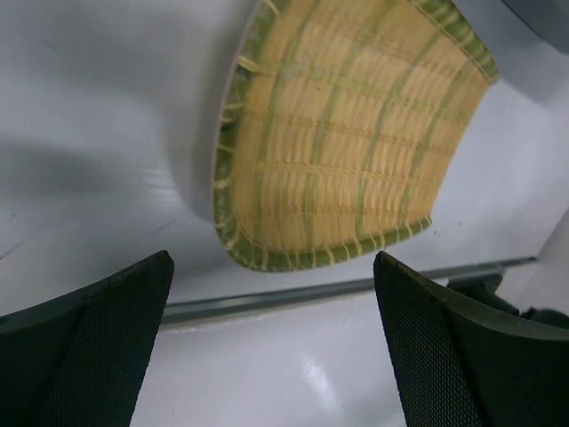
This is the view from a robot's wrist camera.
> Is the tray located at 347,133 on the gripper's right or left side? Answer in a sentence.
Pretty sure it's right.
> How deep is the tray located at 347,133 relative to the fingertips, in the gripper's pointing direction? A rough figure will do. Answer in a sentence.
That'd be 0.10 metres.
